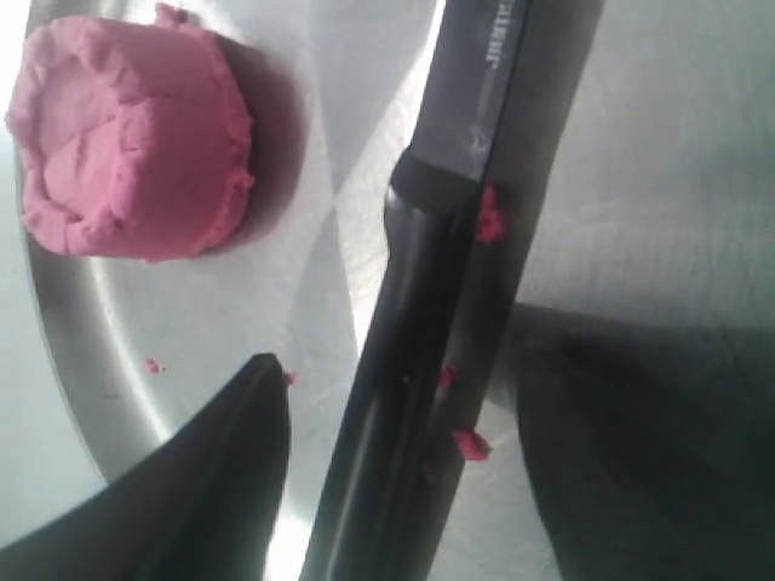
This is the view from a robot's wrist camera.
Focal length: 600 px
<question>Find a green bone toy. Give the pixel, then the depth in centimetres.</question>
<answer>I'd need a view that shows the green bone toy, and this one doesn't.</answer>
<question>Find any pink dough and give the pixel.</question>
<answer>127,132</answer>
